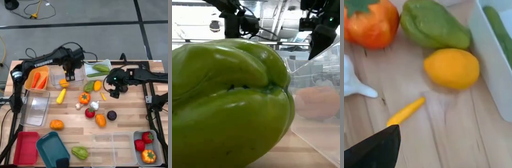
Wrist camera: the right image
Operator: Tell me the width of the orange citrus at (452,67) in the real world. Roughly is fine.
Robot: It measures about 5 cm.
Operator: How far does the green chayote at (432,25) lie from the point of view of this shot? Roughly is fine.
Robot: Roughly 23 cm.
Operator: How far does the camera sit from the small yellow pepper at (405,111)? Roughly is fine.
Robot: Somewhere near 25 cm.
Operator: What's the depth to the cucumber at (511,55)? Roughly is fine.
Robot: Depth: 26 cm.
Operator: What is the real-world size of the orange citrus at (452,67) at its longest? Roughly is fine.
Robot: It measures roughly 8 cm.
